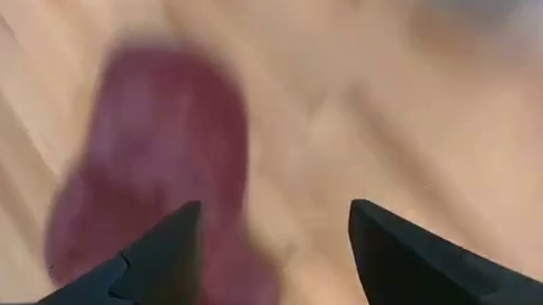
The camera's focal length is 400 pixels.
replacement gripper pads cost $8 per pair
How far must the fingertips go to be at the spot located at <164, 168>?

22.8 cm.

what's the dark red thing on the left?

It looks like a piece of maroon fabric, though it's too blurry to be certain.

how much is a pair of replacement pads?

$8 per pair

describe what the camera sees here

A blurry view of a maroon item on a light wood-look surface, with two black gripper fingers at the bottom edge and a greyish blur at the top right.

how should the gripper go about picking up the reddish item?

Pinch it gently near an edge

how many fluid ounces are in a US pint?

16 fluid ounces

